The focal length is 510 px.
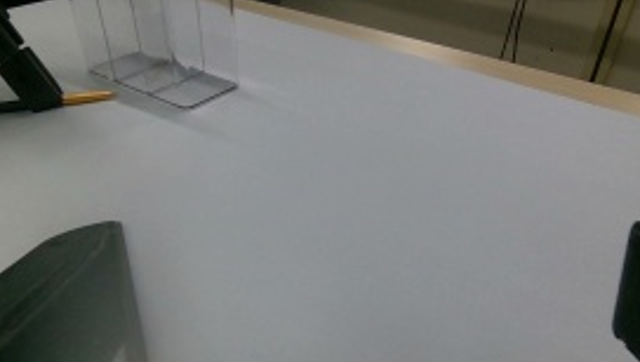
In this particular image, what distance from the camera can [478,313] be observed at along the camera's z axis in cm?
22.0

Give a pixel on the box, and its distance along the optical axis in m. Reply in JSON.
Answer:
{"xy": [158, 22], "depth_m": 0.347}

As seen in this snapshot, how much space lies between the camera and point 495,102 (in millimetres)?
401

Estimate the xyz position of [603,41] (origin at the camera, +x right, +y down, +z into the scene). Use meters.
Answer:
(0.766, -0.377, 1.391)

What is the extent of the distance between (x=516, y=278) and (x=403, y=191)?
0.084 m

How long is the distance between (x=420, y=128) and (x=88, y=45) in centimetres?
27.0

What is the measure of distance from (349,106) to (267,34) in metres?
0.178

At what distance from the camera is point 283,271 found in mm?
241

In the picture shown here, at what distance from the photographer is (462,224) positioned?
10.71 inches

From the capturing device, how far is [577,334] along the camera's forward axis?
0.211m

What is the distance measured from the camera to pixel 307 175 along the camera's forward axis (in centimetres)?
31.0

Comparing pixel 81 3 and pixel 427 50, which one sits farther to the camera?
pixel 427 50

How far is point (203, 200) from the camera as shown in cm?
28.6

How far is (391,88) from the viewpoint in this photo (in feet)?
1.368

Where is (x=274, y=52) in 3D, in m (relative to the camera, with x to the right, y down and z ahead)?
(-0.042, -0.117, 0.477)

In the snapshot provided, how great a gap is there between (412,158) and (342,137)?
0.169ft

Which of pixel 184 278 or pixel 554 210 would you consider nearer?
pixel 184 278
